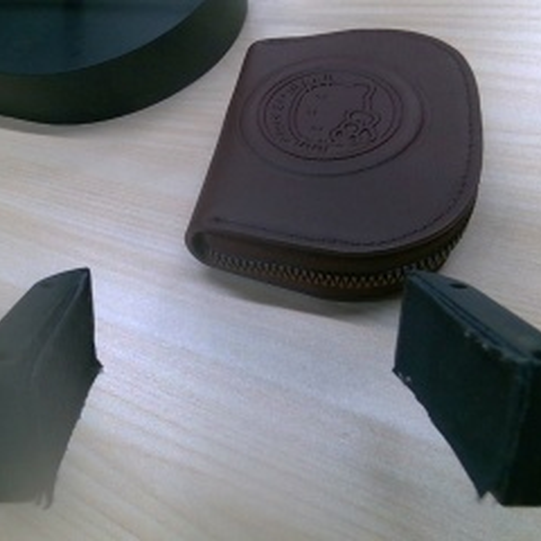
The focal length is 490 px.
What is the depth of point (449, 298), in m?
0.084
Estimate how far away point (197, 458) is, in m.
0.142
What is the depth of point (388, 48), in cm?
17.8
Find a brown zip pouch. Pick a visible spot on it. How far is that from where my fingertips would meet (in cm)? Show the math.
Where the fingertips would meet: at (240, 298), depth ~ 11.2 cm
Brown zip pouch: at (336, 201), depth ~ 14.6 cm
Forward = object depth - fingertip depth = 14.6 - 11.2 = 3.4 cm
Right of the fingertips ~ 3.1 cm
Down from the fingertips ~ -2.7 cm
Total distance = sqrt(forward**2 + right**2 + down**2) = sqrt(3.4**2 + 3.1**2 + (-2.7)**2) = 5.3 cm
